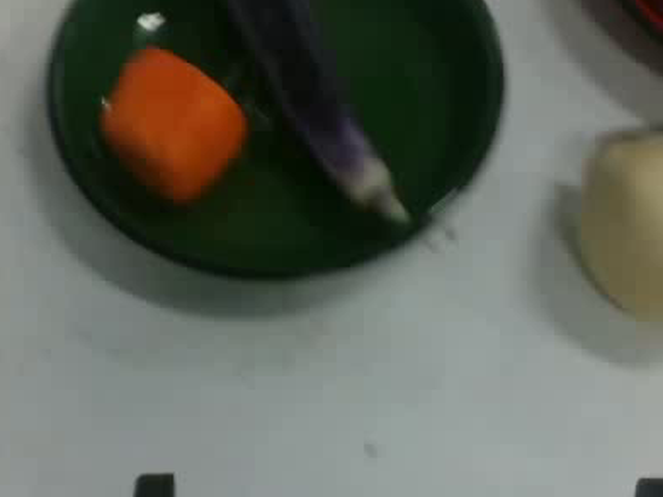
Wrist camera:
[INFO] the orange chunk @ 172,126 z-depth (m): 0.47
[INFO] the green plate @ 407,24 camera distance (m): 0.54
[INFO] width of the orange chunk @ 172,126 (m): 0.07
